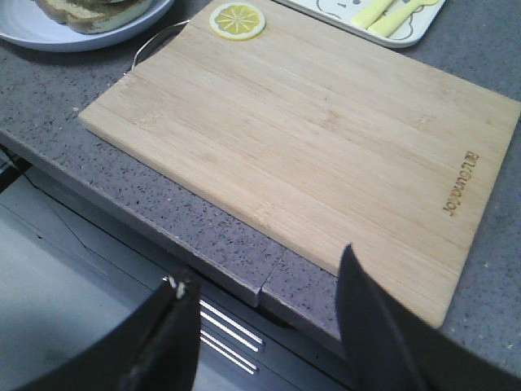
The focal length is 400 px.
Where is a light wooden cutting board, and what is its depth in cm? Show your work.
Pixel: (330, 140)
Edge pixels: (132, 71), (480, 216)
Span in the image = sqrt((480 - 132)^2 + (216 - 71)^2) = 377 px
Actual span: about 32.6 cm
Depth = focal length * actual span / span in the image = 400 * 32.6 / 377 = 34.6 cm
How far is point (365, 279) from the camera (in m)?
0.101
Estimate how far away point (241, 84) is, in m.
0.377
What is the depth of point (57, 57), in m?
0.413
